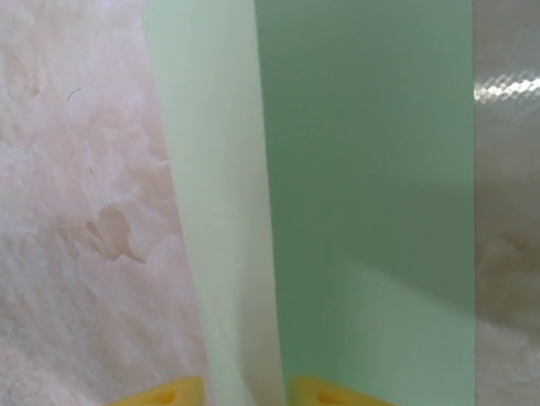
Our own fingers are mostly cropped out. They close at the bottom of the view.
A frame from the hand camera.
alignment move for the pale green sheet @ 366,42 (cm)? Right by 2.5 cm, up by 6.9 cm.
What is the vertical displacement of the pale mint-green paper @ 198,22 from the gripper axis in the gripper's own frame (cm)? Up by 7.3 cm.
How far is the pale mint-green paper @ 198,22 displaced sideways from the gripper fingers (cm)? Left by 1.3 cm.
